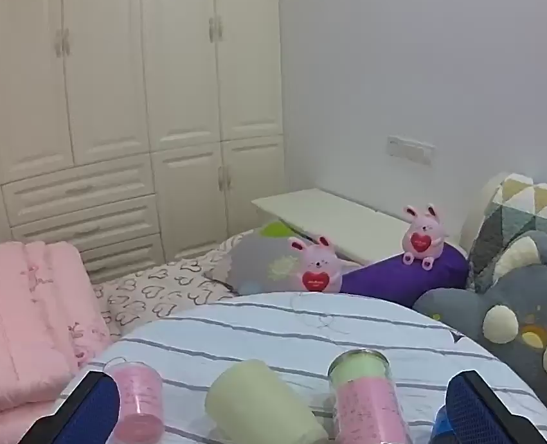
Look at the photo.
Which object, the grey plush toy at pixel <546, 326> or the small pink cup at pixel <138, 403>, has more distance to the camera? the grey plush toy
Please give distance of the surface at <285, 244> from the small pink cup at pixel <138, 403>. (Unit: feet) 3.7 ft
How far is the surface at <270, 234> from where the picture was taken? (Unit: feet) 5.1 ft
